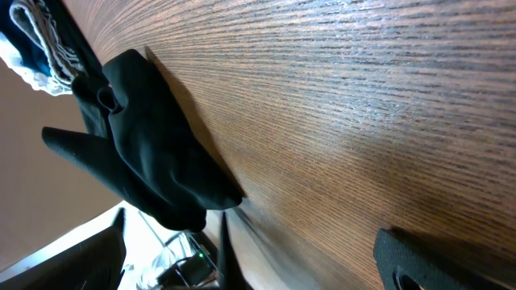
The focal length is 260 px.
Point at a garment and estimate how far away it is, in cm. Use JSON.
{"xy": [140, 151], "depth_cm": 20.1}
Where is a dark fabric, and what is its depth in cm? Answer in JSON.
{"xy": [31, 52], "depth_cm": 45.7}
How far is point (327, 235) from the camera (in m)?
0.135
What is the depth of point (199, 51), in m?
0.135
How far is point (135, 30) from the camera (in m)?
0.200
